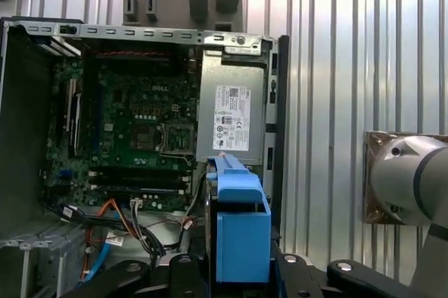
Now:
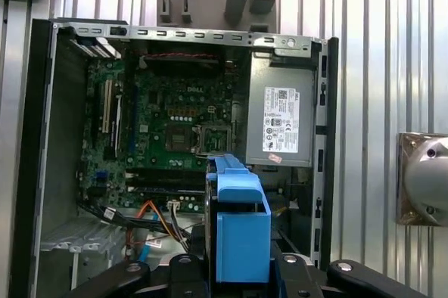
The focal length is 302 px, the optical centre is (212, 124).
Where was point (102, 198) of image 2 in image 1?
[66, 196]
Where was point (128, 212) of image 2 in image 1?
[91, 210]
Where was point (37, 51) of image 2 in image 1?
out of view
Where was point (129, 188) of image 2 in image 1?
[92, 186]
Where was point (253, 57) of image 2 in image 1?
[205, 55]
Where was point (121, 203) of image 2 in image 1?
[85, 202]
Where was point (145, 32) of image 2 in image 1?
[95, 31]
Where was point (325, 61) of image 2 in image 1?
[275, 59]
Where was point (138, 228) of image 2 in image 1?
[99, 226]
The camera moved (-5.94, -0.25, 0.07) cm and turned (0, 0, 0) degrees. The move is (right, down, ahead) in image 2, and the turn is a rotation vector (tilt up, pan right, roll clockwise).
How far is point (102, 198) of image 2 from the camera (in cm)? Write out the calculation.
In image 1: (66, 196)
Lens distortion: small
With the camera's turn undone = (66, 196) rotated by (0, 0, 0) degrees = (66, 196)
Disparity in x = 66 - 102 = -36 px
Pixels from centre = 66 - 212 = -146 px
Depth = (focal length * move right - pixels from centre * move ahead) / disparity = (302 * (-5.94) - (-146) * 0.07) / (-36) = (-1793.88 - (-10.22)) / (-36) = -1783.66 / (-36) = 49.5 cm
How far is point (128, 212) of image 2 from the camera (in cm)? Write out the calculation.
In image 1: (91, 210)
Lens distortion: small
With the camera's turn undone = (91, 210) rotated by (0, 0, 0) degrees = (91, 210)
Disparity in x = 91 - 128 = -37 px
Pixels from centre = 91 - 212 = -121 px
Depth = (focal length * move right - pixels from centre * move ahead) / disparity = (302 * (-5.94) - (-121) * 0.07) / (-37) = (-1793.88 - (-8.47)) / (-37) = -1785.41 / (-37) = 48.3 cm
